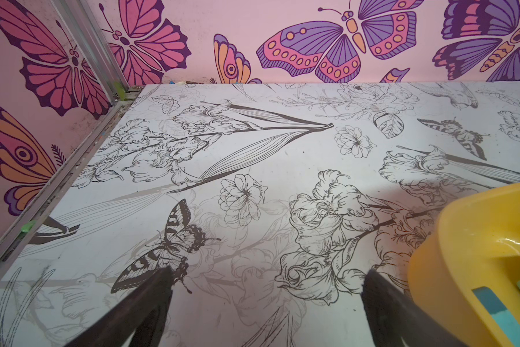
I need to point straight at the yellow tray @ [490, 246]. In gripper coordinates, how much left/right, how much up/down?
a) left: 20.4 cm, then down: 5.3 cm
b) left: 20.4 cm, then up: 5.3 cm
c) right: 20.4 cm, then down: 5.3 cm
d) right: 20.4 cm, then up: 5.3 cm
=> c) right: 20.4 cm, then down: 5.3 cm
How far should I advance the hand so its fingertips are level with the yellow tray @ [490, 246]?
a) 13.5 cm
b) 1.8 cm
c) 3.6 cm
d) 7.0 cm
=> d) 7.0 cm
